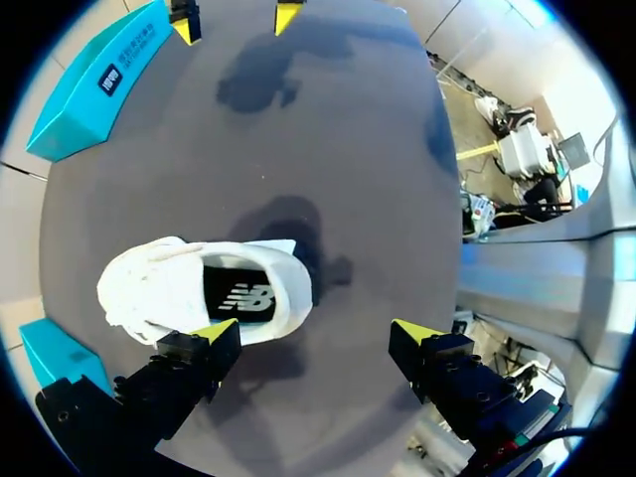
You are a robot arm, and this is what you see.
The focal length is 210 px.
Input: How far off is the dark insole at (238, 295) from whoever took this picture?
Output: The depth is 198 mm.
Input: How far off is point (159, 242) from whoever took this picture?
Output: The depth is 205 mm.
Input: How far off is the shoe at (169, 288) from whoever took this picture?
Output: The depth is 142 mm.
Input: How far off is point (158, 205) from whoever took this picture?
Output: The depth is 222 mm.
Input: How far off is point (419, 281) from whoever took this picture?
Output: The depth is 272 mm.
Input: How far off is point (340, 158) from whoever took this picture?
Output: The depth is 260 mm.
